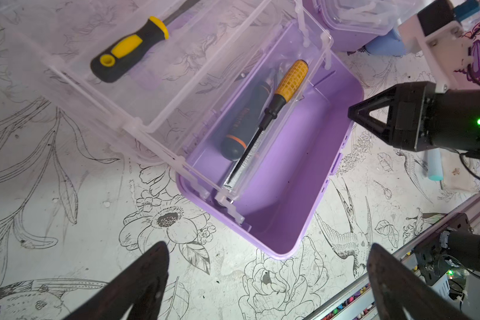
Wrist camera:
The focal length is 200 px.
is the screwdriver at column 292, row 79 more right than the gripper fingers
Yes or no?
Yes.
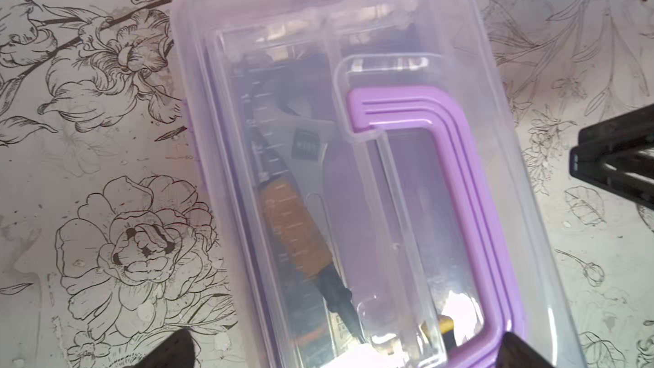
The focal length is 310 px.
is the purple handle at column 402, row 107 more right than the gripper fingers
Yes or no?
Yes.
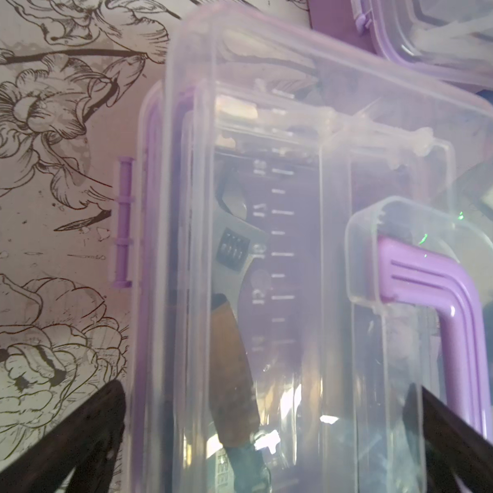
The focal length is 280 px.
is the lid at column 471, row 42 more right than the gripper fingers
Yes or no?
Yes.
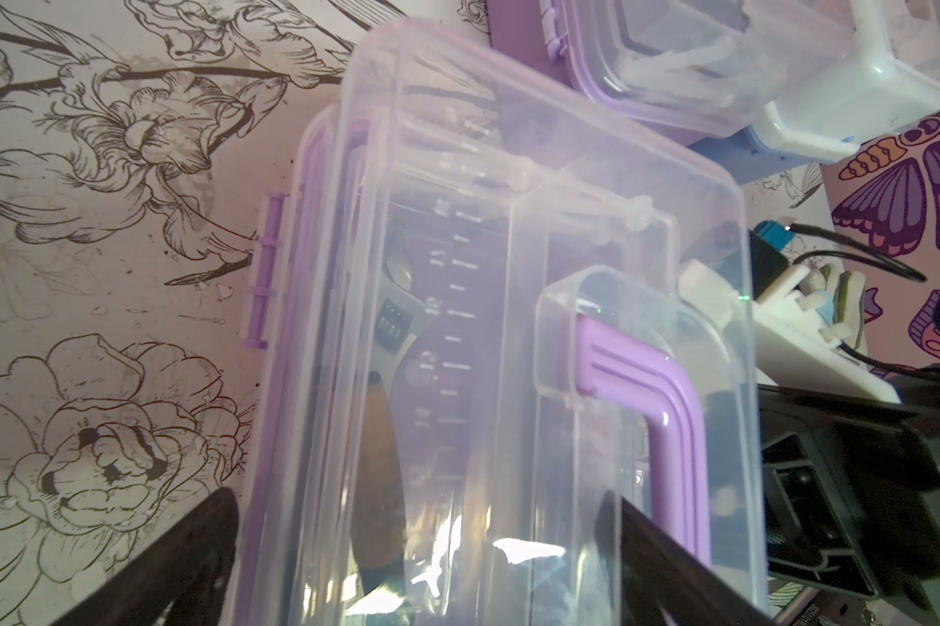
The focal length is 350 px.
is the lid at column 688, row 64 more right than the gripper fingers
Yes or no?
Yes.
